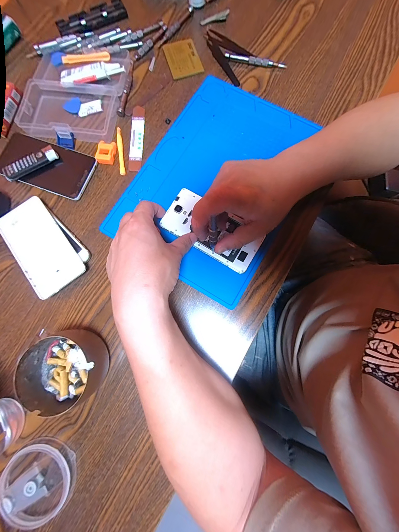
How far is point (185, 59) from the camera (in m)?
0.354
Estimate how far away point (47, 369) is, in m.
0.228
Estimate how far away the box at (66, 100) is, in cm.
34.0
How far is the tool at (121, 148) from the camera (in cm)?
32.7
